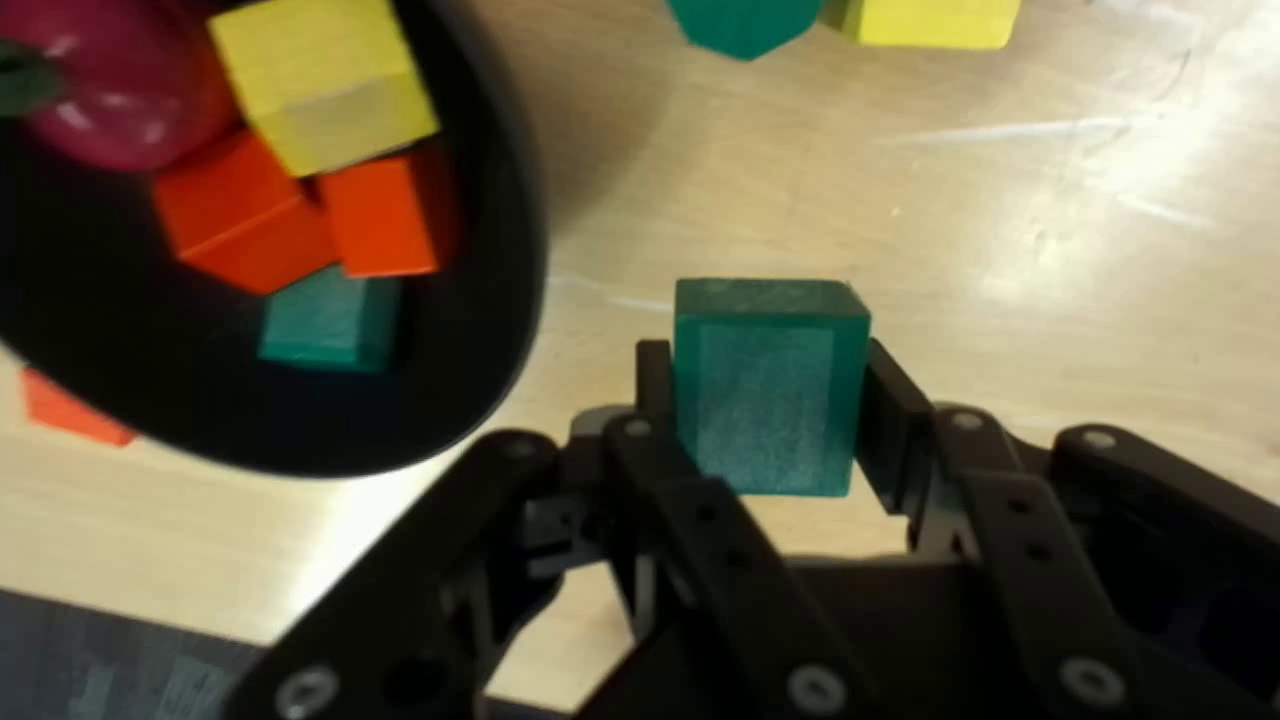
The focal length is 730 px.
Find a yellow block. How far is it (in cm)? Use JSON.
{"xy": [329, 85], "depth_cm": 17.7}
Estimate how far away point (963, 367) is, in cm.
25.4
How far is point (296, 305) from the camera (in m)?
0.227
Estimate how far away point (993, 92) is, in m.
0.202
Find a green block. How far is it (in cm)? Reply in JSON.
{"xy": [766, 420], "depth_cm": 14.7}
